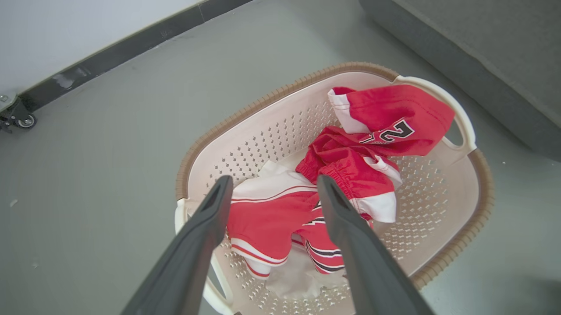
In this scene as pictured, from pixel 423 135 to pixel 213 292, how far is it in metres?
0.24

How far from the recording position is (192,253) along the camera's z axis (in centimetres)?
6.4

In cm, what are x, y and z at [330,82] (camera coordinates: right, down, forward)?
(6.6, -11.1, 28.0)

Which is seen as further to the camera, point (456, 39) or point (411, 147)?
point (456, 39)

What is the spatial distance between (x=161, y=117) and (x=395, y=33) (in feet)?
1.77

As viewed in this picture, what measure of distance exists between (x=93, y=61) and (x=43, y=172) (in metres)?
0.28

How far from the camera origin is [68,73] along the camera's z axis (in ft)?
1.57

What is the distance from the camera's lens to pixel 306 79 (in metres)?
0.27

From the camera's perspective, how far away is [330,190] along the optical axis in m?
0.10

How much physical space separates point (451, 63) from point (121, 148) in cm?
66.5

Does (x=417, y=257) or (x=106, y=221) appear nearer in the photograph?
(x=417, y=257)

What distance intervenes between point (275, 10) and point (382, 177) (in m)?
0.56

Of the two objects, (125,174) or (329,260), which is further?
(125,174)

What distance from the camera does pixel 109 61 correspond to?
0.51 m

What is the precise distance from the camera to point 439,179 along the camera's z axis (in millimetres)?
262

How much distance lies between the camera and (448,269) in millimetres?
330

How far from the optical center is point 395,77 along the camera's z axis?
25.9cm

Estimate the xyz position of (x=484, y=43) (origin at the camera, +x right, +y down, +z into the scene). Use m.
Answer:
(0.304, -0.184, 0.296)

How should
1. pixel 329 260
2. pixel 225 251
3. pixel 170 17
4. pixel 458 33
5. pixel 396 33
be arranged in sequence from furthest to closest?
1. pixel 170 17
2. pixel 396 33
3. pixel 458 33
4. pixel 225 251
5. pixel 329 260

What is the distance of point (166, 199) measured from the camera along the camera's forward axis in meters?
0.39

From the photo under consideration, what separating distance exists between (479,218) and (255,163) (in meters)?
0.28

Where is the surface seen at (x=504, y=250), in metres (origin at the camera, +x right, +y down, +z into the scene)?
(0.376, 0.141, 0.334)

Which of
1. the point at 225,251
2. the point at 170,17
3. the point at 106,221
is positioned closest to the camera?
the point at 225,251
